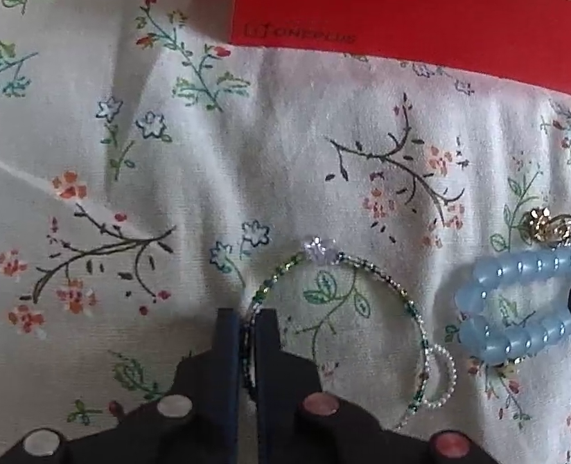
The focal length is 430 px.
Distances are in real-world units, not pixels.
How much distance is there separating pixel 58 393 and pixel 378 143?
0.13 metres

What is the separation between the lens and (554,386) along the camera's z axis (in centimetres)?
14.0

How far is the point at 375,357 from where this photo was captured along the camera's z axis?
0.13 metres

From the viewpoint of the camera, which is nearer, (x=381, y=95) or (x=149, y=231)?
(x=149, y=231)

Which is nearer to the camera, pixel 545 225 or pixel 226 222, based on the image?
pixel 226 222

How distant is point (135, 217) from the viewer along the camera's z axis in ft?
0.40

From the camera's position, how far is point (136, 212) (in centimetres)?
12.1

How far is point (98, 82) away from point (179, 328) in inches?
3.31

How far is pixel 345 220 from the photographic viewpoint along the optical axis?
0.14 meters

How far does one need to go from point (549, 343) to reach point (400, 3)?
13.8 centimetres

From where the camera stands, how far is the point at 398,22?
0.13 meters

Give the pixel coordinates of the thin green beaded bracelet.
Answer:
(391, 296)

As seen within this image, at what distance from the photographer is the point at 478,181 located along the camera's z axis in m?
0.15

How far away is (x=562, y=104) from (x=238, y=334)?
0.594 feet

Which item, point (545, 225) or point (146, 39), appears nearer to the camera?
point (146, 39)

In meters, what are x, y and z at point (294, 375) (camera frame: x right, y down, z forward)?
(0.003, 0.033, 0.093)

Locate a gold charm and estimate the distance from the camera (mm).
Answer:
(549, 225), 153 mm

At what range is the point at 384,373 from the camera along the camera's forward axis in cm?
12.9

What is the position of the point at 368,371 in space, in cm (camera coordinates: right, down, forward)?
(2.7, 4.4, 12.8)

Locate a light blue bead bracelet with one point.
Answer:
(523, 302)
